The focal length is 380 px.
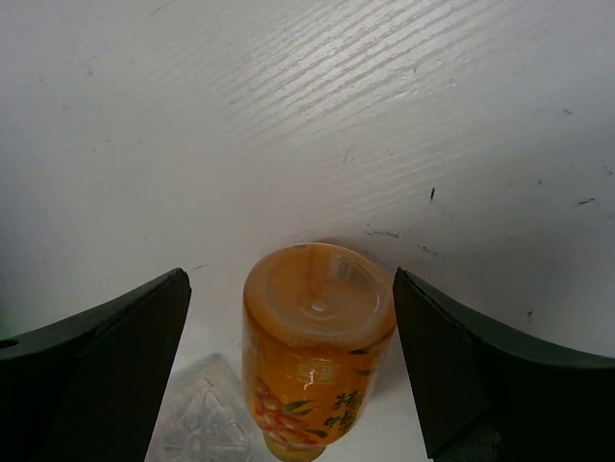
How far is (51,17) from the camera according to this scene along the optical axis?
213mm

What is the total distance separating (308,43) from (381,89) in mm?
39

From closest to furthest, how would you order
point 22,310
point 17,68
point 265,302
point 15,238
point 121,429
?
point 121,429, point 265,302, point 17,68, point 15,238, point 22,310

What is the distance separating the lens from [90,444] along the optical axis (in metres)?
0.082

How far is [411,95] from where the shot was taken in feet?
0.532

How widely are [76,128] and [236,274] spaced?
133 mm

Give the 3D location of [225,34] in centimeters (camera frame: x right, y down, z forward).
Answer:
(-3.9, -9.4, 18.2)

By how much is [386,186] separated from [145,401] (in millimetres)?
129

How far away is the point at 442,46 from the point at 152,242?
192mm

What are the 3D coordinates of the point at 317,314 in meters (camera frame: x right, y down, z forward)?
(0.004, 0.033, 0.148)

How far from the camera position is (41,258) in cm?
28.0

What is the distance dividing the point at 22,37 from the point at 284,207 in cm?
18.8

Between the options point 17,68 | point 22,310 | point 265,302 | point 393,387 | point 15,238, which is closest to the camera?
point 265,302

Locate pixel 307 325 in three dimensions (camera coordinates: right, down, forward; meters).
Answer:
(0.000, 0.035, 0.143)

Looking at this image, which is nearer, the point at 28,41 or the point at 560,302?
the point at 560,302

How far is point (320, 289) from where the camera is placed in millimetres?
158

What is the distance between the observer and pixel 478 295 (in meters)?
0.178

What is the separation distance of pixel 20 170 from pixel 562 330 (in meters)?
0.336

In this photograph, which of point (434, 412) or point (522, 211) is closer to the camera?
point (434, 412)

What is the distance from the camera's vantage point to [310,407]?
0.475ft

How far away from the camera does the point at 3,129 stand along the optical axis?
0.253m

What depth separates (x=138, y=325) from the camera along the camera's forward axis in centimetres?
10.4

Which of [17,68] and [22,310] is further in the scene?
[22,310]
